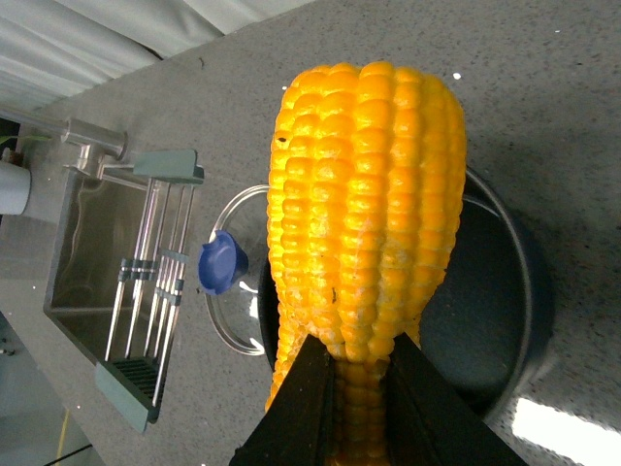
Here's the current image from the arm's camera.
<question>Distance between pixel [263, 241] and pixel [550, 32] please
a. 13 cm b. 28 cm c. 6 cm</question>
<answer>b</answer>
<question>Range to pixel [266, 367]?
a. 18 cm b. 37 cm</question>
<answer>b</answer>
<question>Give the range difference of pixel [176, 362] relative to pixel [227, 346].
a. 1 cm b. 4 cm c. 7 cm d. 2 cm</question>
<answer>c</answer>
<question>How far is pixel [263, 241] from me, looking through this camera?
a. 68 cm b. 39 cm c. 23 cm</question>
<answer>b</answer>
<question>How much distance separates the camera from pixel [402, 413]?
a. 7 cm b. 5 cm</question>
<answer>a</answer>
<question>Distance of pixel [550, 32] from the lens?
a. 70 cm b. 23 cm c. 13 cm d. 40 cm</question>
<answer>b</answer>
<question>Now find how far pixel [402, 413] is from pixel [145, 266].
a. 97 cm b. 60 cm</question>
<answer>b</answer>
